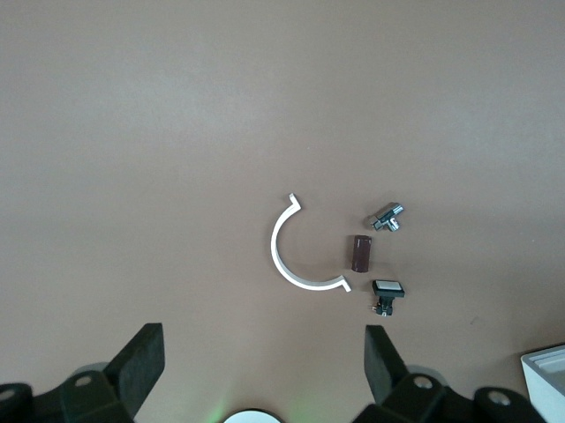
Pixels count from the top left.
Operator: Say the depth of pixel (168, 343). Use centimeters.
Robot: roughly 66.1 cm
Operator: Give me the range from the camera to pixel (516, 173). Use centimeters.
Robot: roughly 57.7 cm
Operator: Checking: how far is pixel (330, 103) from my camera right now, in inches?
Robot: roughly 22.4 in
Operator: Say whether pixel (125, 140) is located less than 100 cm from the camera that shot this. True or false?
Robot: true
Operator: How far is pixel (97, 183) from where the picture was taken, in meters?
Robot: roughly 0.608 m
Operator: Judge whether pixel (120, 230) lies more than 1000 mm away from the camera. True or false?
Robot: false
